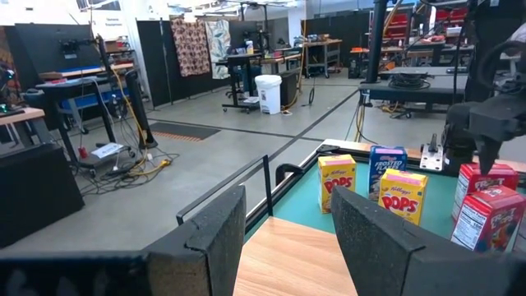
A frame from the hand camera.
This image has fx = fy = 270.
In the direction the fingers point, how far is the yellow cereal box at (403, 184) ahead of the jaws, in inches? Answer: 12.5 in
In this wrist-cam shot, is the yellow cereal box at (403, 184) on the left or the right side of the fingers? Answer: right
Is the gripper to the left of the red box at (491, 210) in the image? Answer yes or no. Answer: yes
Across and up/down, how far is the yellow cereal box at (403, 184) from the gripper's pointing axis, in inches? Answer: right 9.0 in / down 6.2 in
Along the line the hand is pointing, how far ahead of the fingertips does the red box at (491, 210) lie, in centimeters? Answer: 22.5 cm
